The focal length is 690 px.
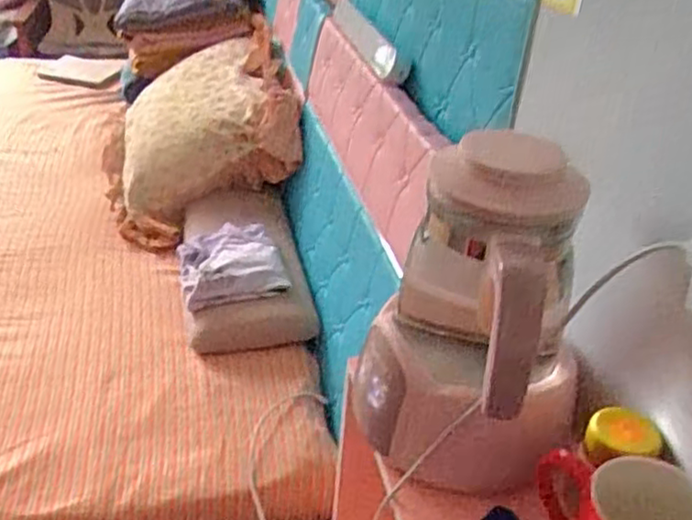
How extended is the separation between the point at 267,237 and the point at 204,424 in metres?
0.391

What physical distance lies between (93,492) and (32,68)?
2.009 metres

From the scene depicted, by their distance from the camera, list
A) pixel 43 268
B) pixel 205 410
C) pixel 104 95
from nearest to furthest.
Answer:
pixel 205 410
pixel 43 268
pixel 104 95

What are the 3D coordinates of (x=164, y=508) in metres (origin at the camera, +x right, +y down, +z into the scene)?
(-0.225, 0.308, 0.862)

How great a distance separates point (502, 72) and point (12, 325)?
902 millimetres

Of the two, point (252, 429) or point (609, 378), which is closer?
point (609, 378)

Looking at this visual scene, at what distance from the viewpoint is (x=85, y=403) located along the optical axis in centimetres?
102.7

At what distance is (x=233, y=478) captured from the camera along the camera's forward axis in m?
0.904

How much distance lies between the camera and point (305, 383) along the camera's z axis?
3.392ft

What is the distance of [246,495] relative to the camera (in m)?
0.861

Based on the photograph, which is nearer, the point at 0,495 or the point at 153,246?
the point at 0,495

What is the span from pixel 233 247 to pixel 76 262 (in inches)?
14.34

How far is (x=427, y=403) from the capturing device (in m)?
0.528

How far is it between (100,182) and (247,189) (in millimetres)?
467

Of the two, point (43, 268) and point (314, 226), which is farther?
point (43, 268)

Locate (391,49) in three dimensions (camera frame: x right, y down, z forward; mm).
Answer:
(67, -308, 1017)

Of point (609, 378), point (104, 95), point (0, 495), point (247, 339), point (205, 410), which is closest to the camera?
point (609, 378)

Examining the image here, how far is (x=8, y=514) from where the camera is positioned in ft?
2.785

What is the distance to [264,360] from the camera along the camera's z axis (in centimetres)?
108.4

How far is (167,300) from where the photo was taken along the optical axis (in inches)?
47.07

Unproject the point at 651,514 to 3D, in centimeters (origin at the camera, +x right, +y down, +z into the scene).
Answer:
(19.5, 16.2, 44.5)

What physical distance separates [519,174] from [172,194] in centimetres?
104.2

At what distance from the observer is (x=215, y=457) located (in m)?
0.925
